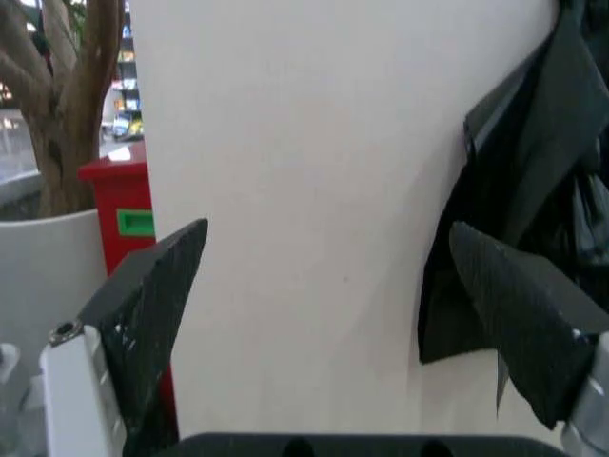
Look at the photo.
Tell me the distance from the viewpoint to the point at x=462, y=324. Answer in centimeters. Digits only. 43.5
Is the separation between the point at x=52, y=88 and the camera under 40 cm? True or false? False
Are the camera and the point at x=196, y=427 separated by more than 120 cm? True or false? False
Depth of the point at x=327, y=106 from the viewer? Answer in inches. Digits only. 15.4
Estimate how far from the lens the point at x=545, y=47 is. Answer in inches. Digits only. 13.7
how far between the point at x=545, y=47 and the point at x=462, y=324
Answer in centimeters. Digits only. 27.5
